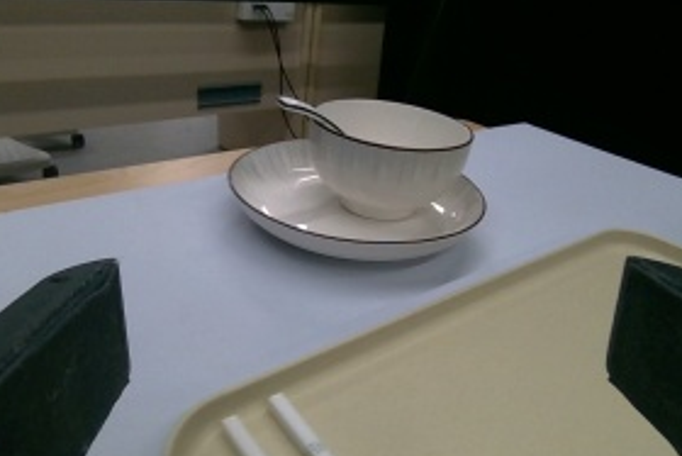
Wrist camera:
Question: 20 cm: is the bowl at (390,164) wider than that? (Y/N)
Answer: N

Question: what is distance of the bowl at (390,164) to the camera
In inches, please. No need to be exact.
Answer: roughly 13 in

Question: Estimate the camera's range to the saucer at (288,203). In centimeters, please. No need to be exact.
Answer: roughly 38 cm

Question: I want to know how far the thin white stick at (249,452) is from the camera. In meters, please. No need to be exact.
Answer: roughly 0.20 m

